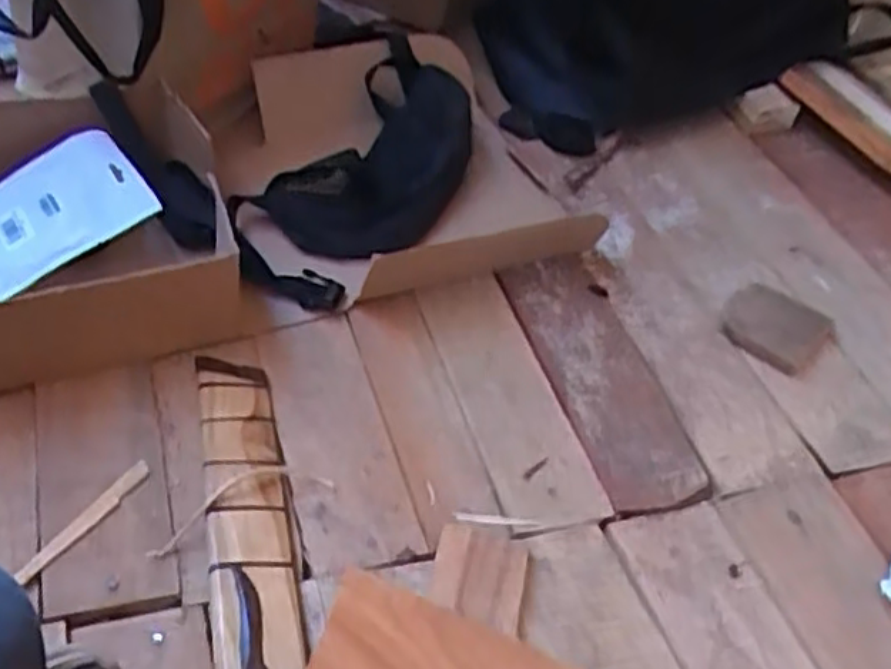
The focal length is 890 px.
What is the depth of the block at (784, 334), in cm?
75.8
